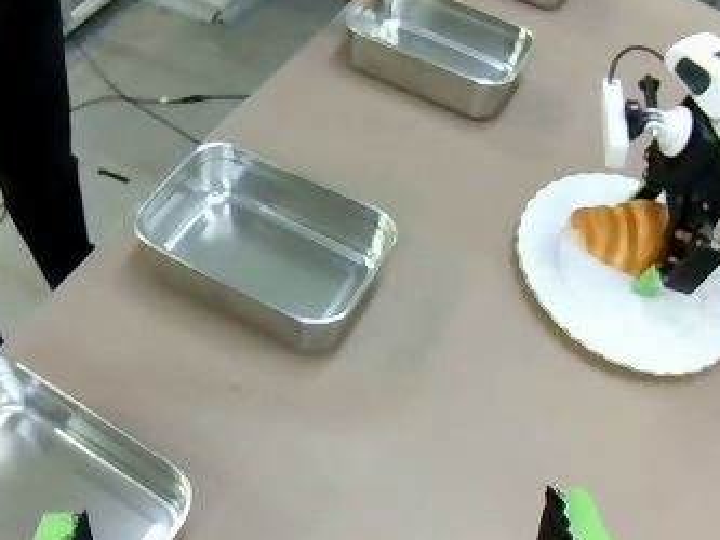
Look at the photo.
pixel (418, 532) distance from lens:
51.6 cm
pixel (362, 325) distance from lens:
61.7 cm
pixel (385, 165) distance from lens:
73.3 cm
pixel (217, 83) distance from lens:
216.1 cm
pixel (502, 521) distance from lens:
53.0 cm
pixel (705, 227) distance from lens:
59.3 cm
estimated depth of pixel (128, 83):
211.9 cm
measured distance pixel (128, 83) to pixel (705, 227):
185.4 cm
